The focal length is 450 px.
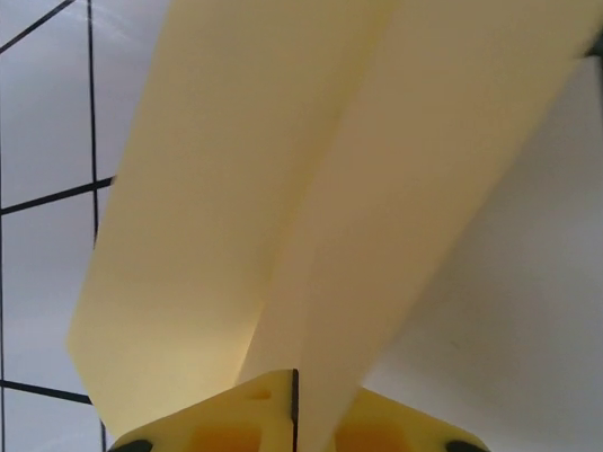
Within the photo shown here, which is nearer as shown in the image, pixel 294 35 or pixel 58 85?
pixel 294 35

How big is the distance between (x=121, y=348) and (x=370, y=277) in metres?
0.12

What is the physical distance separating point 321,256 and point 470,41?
7.2cm

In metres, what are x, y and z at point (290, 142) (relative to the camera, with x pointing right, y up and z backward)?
(-0.004, 0.027, -0.144)

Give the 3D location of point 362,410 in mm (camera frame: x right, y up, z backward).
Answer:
(10, -30, -73)

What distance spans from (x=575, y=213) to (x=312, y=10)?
0.10 m

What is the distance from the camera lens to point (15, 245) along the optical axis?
9.89 inches

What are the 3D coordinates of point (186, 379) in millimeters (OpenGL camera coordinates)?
(-42, -56, -162)

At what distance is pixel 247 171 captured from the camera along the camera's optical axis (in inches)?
5.90

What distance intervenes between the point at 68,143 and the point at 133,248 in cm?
8.7

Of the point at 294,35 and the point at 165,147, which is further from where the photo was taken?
the point at 165,147

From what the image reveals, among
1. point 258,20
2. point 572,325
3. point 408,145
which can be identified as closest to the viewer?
point 572,325

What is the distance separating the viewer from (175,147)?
0.17m

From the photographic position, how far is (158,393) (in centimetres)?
17.0

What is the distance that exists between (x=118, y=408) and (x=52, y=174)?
4.96 inches

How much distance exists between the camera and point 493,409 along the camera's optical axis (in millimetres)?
111

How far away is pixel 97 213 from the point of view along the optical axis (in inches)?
8.15

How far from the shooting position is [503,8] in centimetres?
11.2

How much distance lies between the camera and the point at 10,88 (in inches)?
10.29

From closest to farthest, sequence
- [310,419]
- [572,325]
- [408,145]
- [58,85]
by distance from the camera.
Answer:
1. [310,419]
2. [572,325]
3. [408,145]
4. [58,85]

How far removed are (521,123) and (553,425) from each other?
0.07 m

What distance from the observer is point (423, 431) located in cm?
6.7

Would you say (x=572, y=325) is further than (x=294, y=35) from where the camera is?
No
